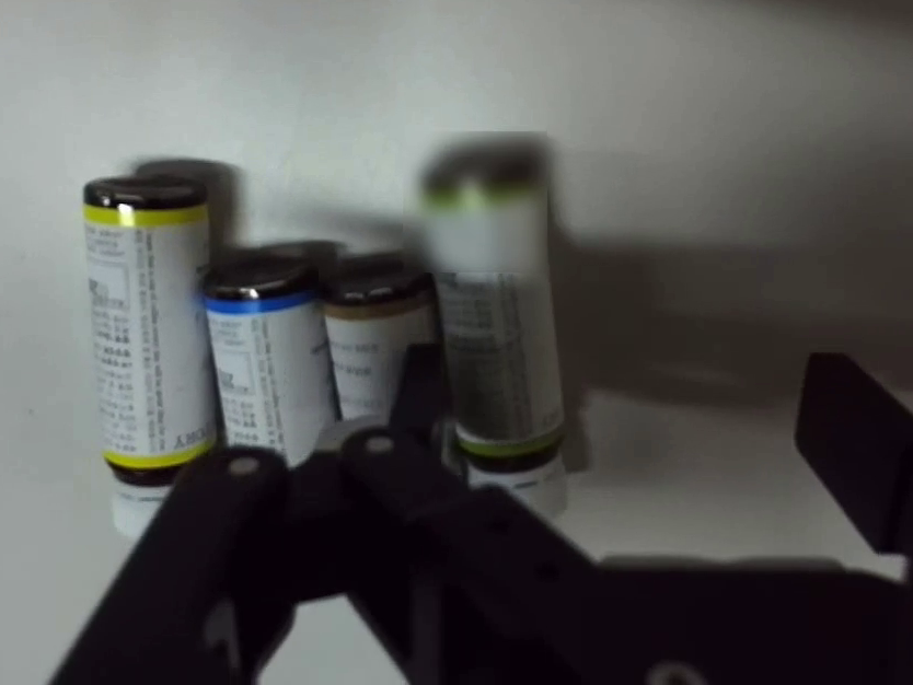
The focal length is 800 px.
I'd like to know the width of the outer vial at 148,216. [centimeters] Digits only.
2.2
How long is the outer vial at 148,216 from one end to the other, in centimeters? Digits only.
6.5
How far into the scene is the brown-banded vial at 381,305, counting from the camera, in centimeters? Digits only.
16.1
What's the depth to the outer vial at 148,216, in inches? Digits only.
6.2
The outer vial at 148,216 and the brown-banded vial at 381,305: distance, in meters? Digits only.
0.049
